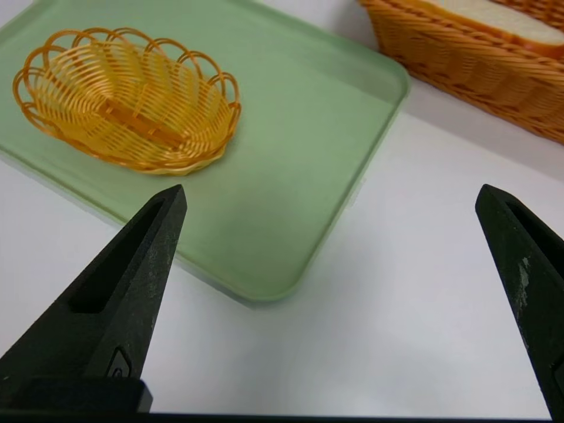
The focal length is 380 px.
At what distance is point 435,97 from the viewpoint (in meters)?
0.361

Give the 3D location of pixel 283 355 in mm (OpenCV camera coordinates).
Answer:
(1, 100, 264)

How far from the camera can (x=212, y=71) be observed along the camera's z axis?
376mm

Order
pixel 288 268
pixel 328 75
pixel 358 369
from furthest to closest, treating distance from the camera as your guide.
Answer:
pixel 328 75 > pixel 288 268 > pixel 358 369

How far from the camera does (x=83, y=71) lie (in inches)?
13.02

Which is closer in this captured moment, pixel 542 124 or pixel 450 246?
pixel 450 246

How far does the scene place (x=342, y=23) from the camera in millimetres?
403

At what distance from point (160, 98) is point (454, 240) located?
0.277 m

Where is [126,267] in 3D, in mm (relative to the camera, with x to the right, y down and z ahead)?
(-36, 13, 89)

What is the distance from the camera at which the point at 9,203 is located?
31.5 cm

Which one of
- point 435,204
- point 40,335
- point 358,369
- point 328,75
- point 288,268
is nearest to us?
point 40,335

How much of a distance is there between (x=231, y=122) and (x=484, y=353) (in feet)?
0.825

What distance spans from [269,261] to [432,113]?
0.209 m

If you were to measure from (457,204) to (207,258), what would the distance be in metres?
0.209

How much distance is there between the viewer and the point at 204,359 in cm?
26.3

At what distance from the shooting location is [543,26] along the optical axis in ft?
1.023

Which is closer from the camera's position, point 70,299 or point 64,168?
point 70,299

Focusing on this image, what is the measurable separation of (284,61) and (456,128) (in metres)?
0.178

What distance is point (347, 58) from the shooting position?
0.380 meters

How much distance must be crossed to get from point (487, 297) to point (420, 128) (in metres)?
0.158

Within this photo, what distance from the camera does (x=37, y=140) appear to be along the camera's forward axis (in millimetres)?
340

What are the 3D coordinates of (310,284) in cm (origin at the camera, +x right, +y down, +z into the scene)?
(2.2, 5.5, 28.5)
